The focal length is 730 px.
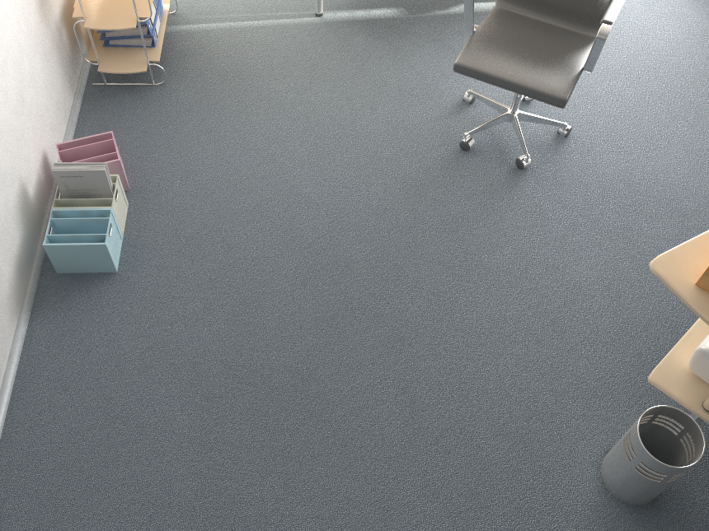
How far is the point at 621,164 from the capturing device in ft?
11.4

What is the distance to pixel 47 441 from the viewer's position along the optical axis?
2.58 meters

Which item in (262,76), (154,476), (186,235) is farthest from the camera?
(262,76)

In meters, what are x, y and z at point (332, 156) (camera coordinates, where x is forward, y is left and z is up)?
(3.44, 0.10, 0.51)

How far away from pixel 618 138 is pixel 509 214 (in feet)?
2.52

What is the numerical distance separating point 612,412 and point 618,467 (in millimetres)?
323

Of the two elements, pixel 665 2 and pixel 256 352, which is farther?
pixel 665 2

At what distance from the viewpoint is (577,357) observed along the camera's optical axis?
113 inches

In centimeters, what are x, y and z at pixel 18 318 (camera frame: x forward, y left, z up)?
(284, 131, -21)

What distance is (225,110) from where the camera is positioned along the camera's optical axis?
11.8 feet

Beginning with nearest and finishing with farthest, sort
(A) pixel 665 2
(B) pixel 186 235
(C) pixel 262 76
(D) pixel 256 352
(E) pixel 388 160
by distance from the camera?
(D) pixel 256 352 → (B) pixel 186 235 → (E) pixel 388 160 → (C) pixel 262 76 → (A) pixel 665 2

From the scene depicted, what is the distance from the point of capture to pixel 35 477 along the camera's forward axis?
98.7 inches

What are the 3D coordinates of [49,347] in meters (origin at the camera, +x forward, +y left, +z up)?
(2.80, 1.18, -0.32)

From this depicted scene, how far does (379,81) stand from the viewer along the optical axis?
3751mm

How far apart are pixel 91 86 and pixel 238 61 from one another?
0.75 m

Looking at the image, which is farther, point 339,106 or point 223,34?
point 223,34

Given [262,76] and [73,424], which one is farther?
[262,76]

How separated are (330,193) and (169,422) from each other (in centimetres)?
125

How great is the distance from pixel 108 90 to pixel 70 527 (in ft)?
7.09

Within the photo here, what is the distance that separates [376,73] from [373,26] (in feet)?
1.25

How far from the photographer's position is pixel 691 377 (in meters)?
2.52

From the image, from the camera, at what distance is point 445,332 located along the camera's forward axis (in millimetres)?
2907

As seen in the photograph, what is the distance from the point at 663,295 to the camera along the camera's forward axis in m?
3.05
